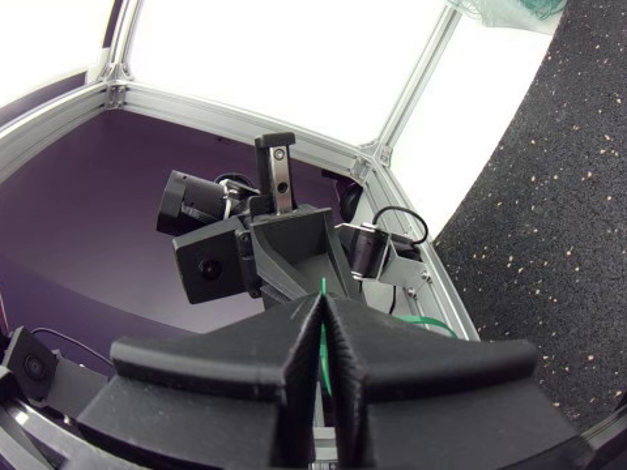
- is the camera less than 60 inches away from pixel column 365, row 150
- Yep
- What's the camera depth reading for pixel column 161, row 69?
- 23.5 inches
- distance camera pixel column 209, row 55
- 23.4 inches
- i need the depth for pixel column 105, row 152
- 66.6 inches
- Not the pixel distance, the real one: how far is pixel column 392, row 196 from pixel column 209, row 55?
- 21.7 inches
